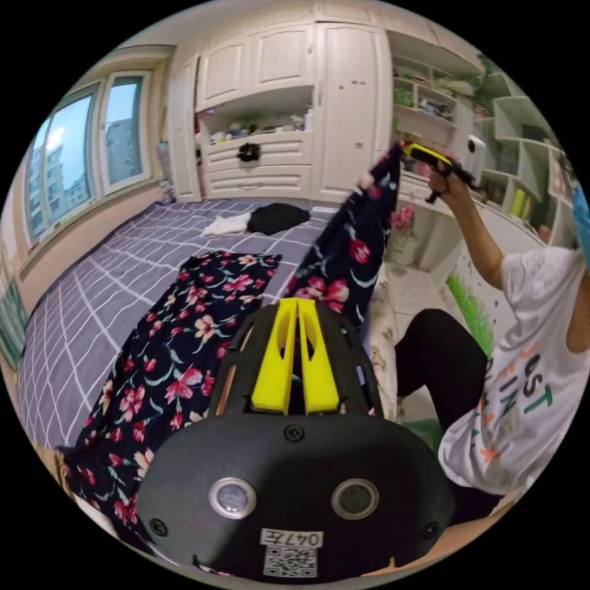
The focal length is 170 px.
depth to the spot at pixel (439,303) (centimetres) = 125.6
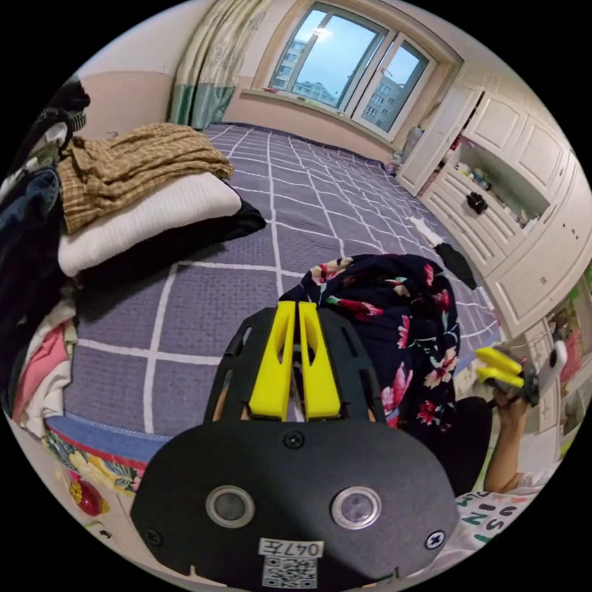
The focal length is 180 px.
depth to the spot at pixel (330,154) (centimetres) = 125.1
